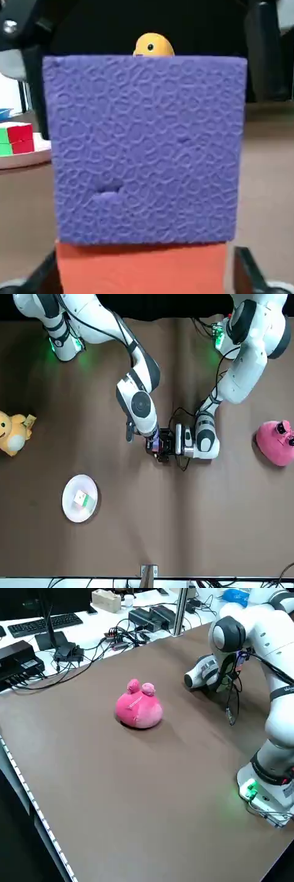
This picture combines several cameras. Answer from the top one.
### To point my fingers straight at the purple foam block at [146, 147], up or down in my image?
up

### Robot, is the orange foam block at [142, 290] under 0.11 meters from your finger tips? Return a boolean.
true

